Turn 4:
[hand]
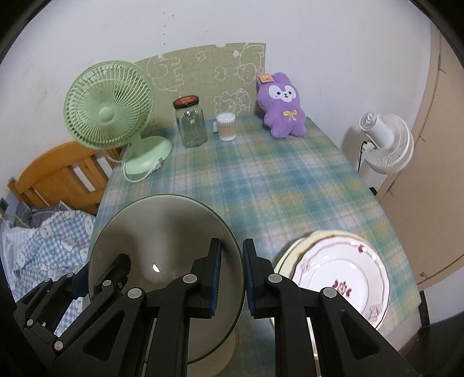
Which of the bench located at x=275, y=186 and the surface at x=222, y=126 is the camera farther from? The surface at x=222, y=126.
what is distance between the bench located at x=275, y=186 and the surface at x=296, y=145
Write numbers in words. Eighteen centimetres.
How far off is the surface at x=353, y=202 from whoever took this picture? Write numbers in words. Thirty-four centimetres.
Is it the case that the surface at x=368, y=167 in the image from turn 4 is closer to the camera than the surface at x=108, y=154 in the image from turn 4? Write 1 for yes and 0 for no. 0
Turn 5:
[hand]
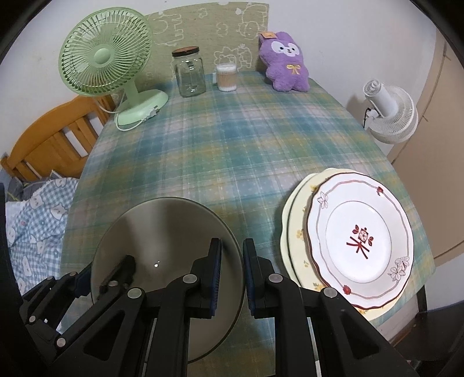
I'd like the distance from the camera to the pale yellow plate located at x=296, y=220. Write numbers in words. Nineteen centimetres.
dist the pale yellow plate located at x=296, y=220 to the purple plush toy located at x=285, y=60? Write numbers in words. Forty-six centimetres.
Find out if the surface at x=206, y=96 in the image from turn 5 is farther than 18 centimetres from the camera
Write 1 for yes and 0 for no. 1
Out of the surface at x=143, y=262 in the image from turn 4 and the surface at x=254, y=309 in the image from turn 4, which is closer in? The surface at x=254, y=309 in the image from turn 4.
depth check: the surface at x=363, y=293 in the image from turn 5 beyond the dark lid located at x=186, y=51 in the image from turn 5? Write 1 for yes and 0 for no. 0
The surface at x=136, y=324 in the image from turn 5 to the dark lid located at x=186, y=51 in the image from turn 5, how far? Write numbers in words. Forty-nine centimetres.
